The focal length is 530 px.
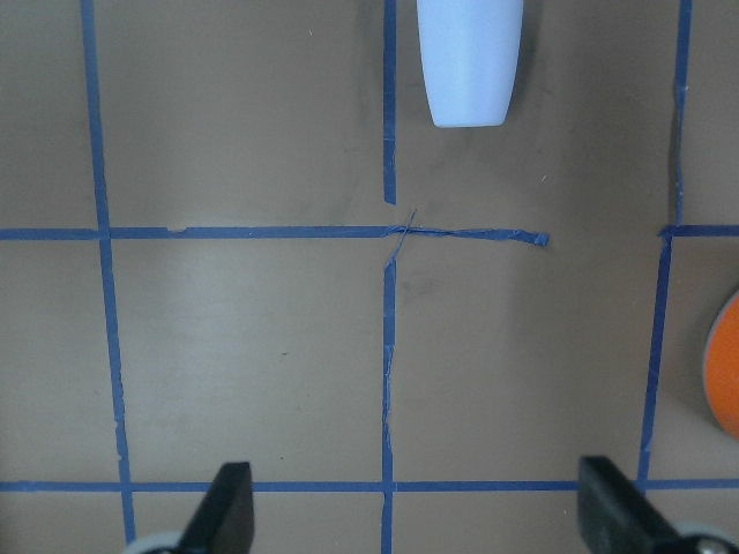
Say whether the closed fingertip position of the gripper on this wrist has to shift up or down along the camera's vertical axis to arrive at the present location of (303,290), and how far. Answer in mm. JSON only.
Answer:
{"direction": "up", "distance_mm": 45}

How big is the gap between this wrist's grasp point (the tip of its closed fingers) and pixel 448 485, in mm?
368

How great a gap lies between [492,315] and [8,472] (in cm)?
47.3

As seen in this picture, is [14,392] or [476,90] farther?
[14,392]

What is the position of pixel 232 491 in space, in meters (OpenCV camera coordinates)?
(-0.034, 0.052, 0.128)

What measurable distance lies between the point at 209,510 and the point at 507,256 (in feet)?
1.235

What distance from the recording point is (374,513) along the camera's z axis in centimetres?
50.2

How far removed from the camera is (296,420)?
48.6 cm

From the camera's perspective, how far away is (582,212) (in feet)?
1.477

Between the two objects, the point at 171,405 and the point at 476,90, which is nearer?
the point at 476,90

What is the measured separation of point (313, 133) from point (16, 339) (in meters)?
0.322

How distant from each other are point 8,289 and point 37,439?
0.468 feet

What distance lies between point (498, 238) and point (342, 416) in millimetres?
211

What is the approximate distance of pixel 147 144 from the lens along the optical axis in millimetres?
440

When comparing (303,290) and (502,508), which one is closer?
(303,290)

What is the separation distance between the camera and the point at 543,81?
432 millimetres

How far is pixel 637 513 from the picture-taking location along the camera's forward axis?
115mm

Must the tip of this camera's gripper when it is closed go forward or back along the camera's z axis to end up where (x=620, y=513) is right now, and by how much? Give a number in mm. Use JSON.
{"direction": "back", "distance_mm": 40}

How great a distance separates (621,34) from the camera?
425 mm

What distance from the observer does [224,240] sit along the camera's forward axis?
0.455 meters

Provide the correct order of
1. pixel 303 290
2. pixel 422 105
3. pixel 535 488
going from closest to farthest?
1. pixel 422 105
2. pixel 303 290
3. pixel 535 488

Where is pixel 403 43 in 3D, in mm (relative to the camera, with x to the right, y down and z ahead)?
(22, -184, 427)

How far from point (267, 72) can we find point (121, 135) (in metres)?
0.131

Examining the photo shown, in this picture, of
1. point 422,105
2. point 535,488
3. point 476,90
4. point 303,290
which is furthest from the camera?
point 535,488

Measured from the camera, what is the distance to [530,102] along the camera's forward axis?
435 mm

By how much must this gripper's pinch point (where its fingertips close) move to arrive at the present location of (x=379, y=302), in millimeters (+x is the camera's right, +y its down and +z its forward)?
(-8, -34, 305)

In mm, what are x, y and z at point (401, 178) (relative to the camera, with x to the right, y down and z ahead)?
(21, -80, 446)
